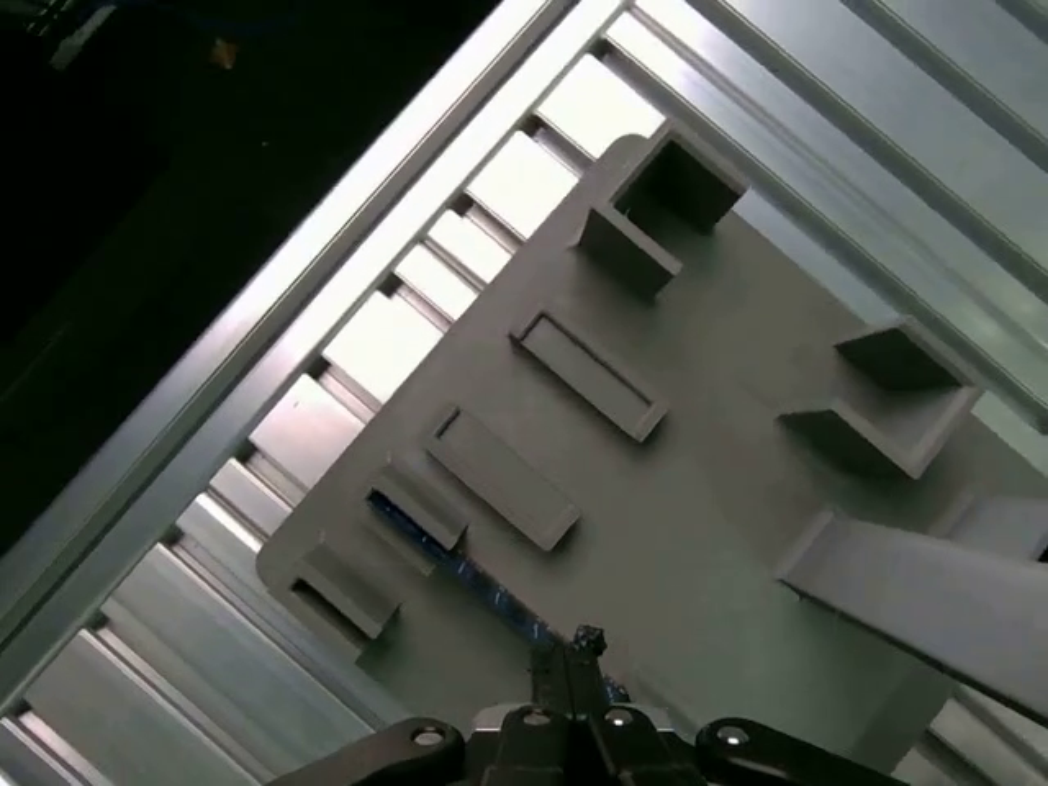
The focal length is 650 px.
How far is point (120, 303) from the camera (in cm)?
103.3
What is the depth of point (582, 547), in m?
0.227
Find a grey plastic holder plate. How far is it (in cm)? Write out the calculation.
Pixel: (693, 511)
Edges: (444, 339), (910, 743)
Apparent span = √((910 − 444)² + (743 − 339)²) = 617 px
Actual span ≈ 21.9 cm
Depth = focal length × actual span / apparent span = 650 × 21.9 / 617 = 23.1 cm
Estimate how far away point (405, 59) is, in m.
1.071
